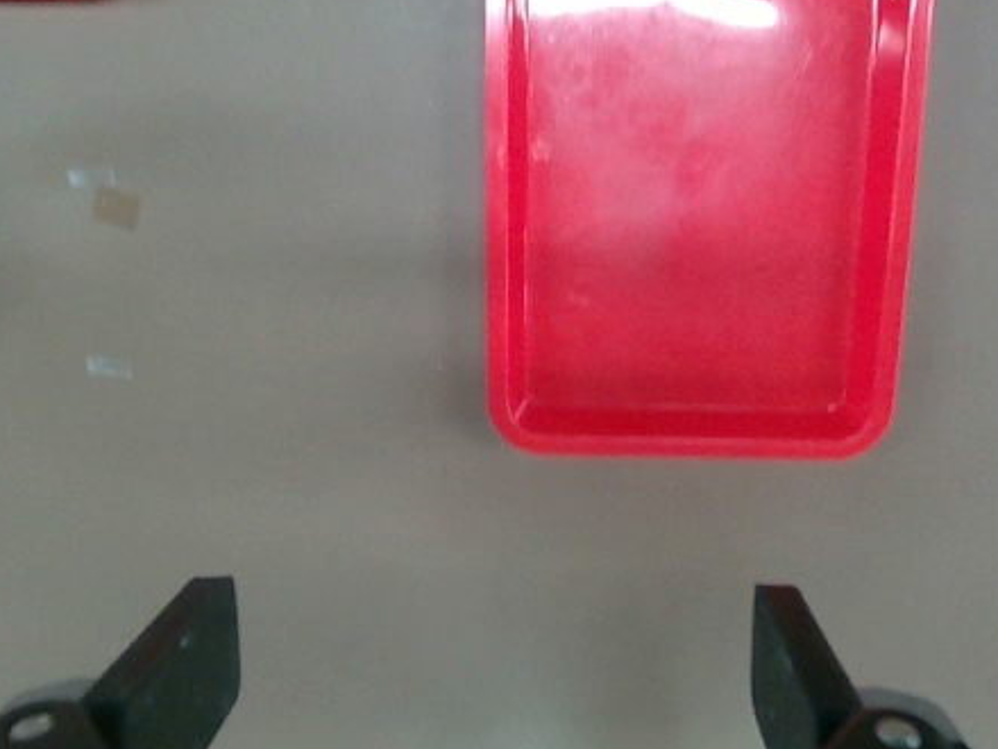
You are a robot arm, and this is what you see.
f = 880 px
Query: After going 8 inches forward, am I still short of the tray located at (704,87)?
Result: yes
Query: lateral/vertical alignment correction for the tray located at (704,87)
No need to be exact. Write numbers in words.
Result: right four inches, up five inches
